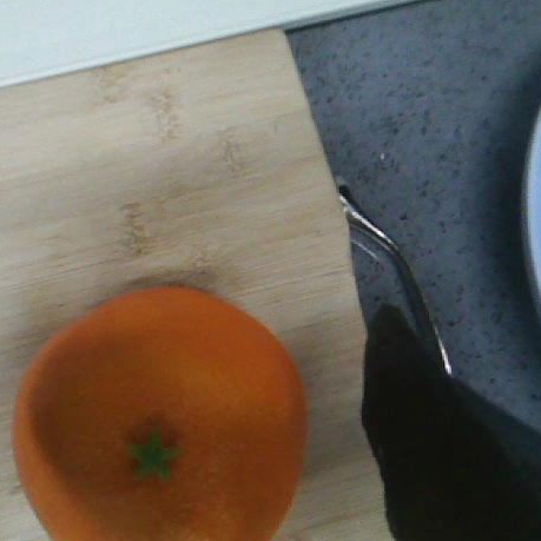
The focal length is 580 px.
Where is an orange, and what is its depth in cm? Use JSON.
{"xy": [159, 427], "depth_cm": 12.7}
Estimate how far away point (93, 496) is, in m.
0.126
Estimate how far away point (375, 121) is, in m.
0.219
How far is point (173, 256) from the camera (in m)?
0.192
